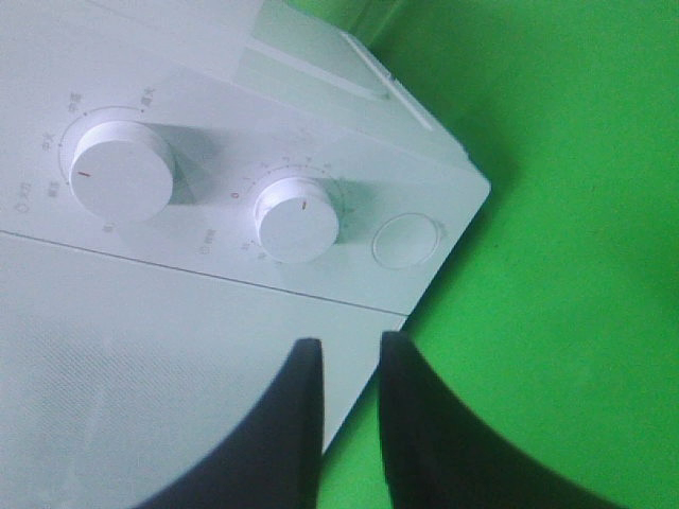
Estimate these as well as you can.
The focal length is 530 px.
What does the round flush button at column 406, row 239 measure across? 34 mm
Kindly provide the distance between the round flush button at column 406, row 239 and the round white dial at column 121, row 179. 135 mm
